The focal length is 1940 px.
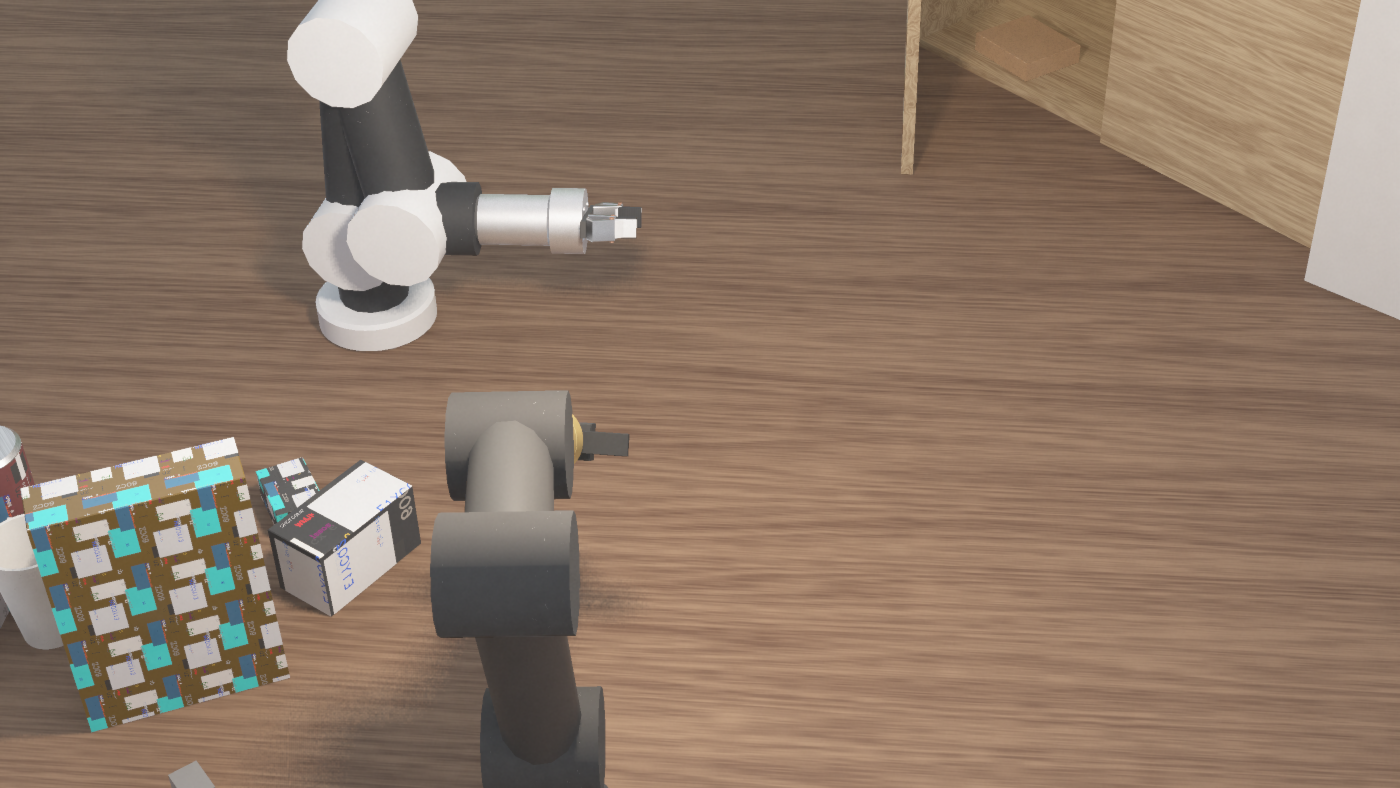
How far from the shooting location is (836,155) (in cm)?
236.6

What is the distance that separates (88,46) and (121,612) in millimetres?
1282

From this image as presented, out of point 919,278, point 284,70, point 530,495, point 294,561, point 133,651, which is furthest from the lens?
point 284,70

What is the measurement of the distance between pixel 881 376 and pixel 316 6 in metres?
0.678

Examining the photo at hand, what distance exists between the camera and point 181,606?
1.612 metres

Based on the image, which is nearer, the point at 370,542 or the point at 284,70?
the point at 370,542

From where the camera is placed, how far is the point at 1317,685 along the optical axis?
5.459 ft

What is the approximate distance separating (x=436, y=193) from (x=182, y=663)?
1.816 ft

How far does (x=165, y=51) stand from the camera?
2.621m

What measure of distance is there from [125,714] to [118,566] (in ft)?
0.543

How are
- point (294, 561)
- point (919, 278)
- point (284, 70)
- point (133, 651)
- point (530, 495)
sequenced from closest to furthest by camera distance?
1. point (530, 495)
2. point (133, 651)
3. point (294, 561)
4. point (919, 278)
5. point (284, 70)

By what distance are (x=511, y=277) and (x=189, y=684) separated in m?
0.678

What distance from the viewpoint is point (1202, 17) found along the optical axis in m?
2.161

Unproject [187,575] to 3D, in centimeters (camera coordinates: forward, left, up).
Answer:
(159.5, 42.1, -14.9)

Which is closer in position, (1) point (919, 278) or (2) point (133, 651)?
(2) point (133, 651)

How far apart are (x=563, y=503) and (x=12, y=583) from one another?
0.506 metres

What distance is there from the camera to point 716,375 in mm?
2027

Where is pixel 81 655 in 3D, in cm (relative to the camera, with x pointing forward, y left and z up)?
(160.5, 51.1, -21.6)

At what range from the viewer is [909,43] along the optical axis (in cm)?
221.5

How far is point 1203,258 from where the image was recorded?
2.173 meters

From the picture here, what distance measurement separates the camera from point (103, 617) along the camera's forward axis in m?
1.590

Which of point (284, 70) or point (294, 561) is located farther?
point (284, 70)

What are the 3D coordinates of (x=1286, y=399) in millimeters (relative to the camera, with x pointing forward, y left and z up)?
(1972, -596, -6)
